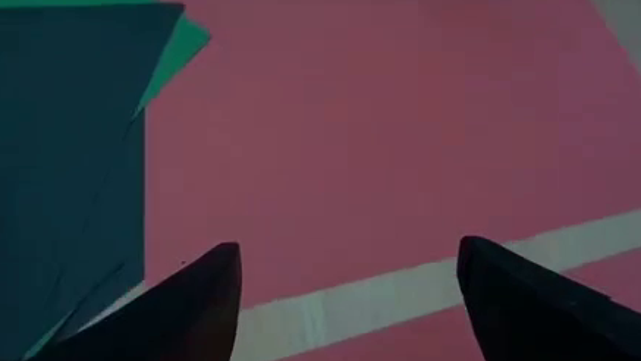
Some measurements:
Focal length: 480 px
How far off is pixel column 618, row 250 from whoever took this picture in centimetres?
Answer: 17.4
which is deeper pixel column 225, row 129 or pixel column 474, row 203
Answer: pixel column 225, row 129
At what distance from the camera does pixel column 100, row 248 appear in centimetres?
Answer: 23.8
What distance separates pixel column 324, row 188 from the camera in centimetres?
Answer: 21.6
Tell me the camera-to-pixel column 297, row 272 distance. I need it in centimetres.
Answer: 20.4
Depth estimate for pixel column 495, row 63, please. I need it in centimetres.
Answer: 21.8
